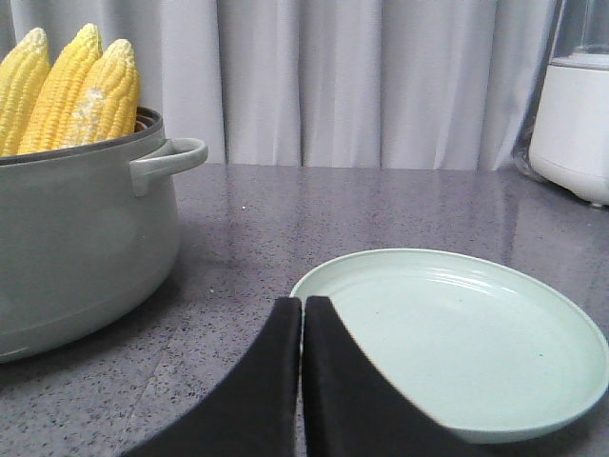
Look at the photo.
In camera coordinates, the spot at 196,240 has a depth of 49 cm.
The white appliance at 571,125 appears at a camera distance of 60 cm.
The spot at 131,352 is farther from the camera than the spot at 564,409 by 7 cm.
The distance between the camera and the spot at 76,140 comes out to 35 cm.
